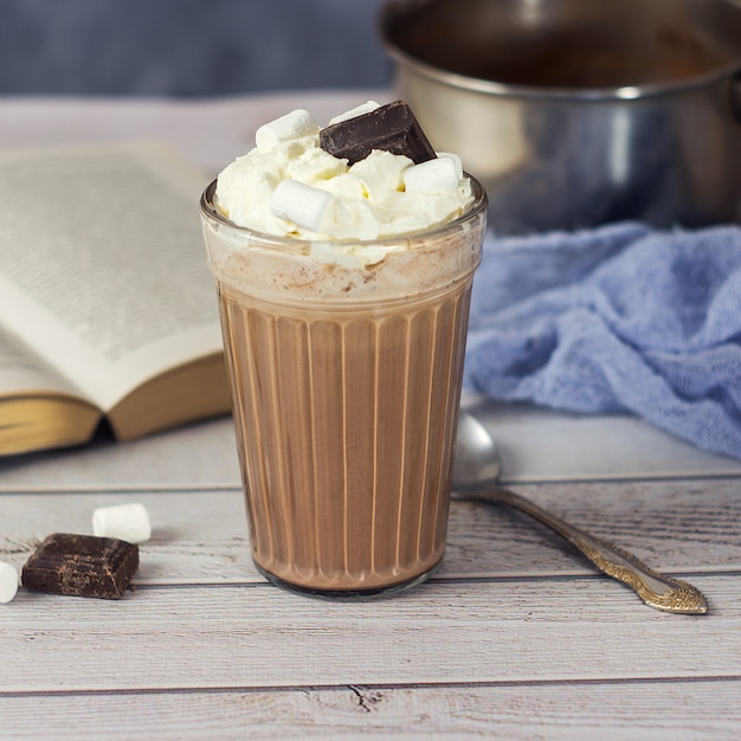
Q: So how long's the glass rim in centimeters?
A: 7.6
Q: How much length does the marshmallow on table seen at [122, 522] have in centimeters?
A: 1.8
Q: In the real world, how wide is the marshmallow on table seen at [122, 522] in centimeters?
A: 1.1
Q: Length of the hot chocolate (longest side) in centimeters?
A: 12.6
